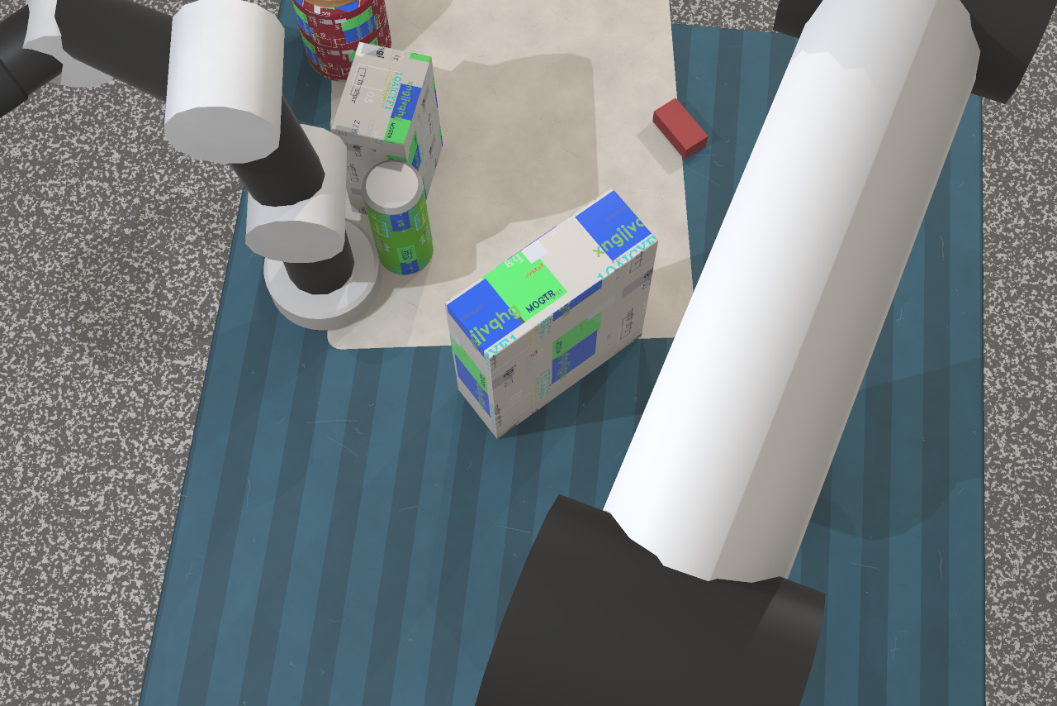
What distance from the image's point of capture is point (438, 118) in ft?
4.403

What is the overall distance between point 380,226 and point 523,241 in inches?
6.46

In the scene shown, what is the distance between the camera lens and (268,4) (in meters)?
2.458

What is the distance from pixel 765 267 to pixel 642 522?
0.123m

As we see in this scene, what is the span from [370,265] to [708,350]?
2.426 feet

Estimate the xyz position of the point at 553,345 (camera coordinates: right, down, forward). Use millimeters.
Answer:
(21, -6, 1175)

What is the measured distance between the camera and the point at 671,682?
1.810 ft

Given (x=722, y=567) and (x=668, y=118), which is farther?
(x=668, y=118)

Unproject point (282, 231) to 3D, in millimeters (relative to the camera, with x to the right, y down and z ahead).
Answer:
(-197, -97, 1150)

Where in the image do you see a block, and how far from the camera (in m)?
[680, 128], 1.379 m

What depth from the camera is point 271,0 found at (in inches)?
96.87

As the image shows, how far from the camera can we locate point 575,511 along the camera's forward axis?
1.962 feet

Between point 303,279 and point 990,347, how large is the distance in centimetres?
132.0

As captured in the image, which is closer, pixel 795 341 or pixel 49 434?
pixel 795 341

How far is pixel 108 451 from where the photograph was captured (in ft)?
7.122

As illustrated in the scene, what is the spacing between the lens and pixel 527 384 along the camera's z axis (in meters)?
1.214

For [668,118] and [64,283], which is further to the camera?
[64,283]

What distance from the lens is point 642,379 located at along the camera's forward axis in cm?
130.7
